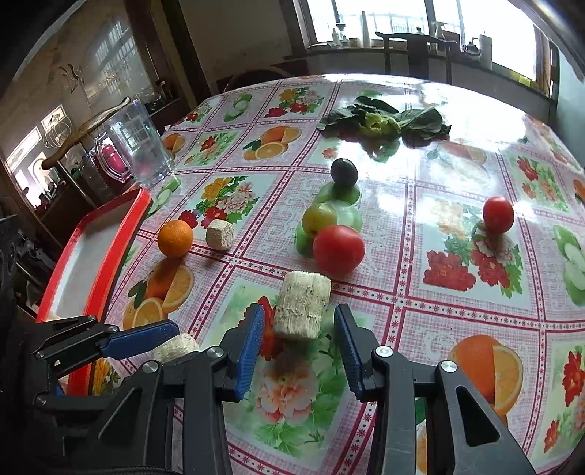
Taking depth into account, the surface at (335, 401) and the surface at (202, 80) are 196.8 centimeters apart.
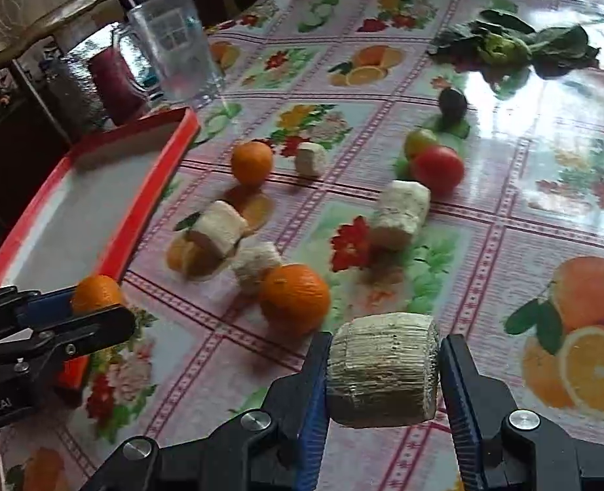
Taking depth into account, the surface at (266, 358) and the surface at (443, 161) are 15.3 centimeters apart.
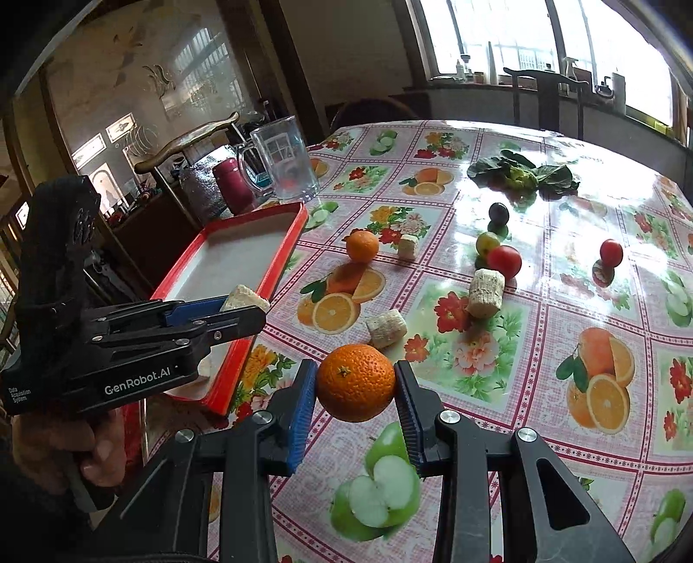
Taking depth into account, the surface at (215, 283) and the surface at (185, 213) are 53.9 centimeters apart.
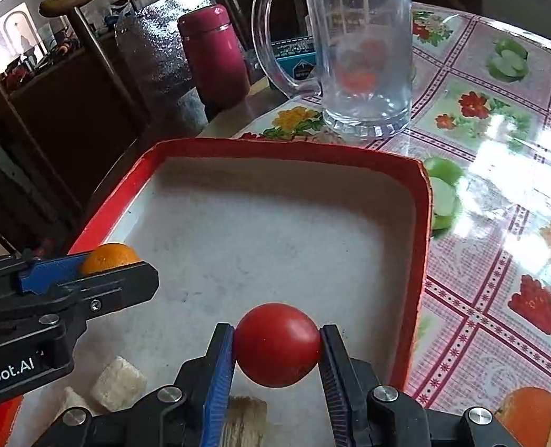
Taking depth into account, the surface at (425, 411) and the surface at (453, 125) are 25.4 centimeters apart.
